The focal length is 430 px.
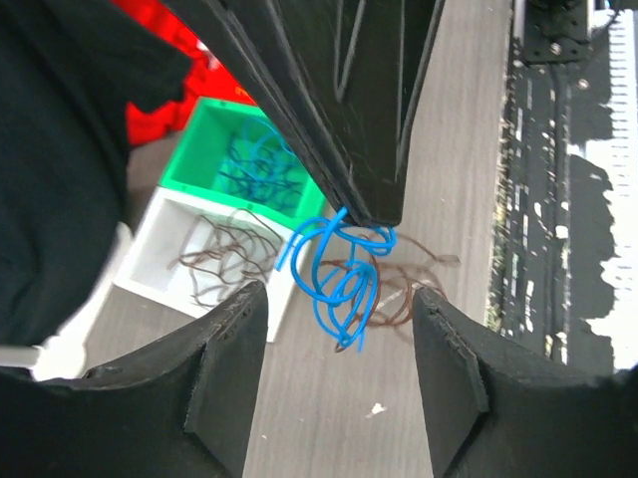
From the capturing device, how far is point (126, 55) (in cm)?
39.9

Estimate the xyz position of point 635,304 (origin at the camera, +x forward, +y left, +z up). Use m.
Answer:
(0.391, -0.303, -0.063)

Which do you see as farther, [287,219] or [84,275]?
[84,275]

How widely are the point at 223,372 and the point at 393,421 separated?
0.38 m

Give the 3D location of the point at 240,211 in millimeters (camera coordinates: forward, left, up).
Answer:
(461, 82, 29)

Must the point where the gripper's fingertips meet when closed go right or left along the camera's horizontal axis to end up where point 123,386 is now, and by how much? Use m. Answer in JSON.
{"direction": "left", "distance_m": 0.033}

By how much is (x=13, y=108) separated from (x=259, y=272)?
0.936ft

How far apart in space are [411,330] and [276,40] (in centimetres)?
39.5

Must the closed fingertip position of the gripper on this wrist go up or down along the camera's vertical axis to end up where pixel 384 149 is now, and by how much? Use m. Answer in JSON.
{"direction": "up", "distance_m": 0.043}

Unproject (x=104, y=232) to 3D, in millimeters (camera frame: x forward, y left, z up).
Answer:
(541, 262, 8)

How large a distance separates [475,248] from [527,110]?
17.7 centimetres

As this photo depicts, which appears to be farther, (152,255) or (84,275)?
(84,275)

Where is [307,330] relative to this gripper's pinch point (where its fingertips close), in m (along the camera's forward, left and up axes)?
(0.335, 0.019, -0.083)

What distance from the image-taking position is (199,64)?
62.4 centimetres

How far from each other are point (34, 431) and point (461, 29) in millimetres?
609

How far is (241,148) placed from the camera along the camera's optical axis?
22.53 inches

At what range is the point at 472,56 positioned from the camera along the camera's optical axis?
0.52 m

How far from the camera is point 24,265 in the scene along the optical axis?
56.8 cm

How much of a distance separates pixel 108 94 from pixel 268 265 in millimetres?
243

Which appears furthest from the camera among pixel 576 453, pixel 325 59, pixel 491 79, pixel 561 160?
pixel 491 79

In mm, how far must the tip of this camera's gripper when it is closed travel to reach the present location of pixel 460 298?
331

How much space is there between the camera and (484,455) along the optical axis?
0.07m

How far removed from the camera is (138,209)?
0.60 metres

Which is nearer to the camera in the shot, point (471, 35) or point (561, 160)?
point (561, 160)

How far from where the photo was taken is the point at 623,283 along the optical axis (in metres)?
0.40

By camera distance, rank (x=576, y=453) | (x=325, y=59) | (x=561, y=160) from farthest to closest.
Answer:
(x=561, y=160) > (x=325, y=59) > (x=576, y=453)

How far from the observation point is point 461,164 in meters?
0.49
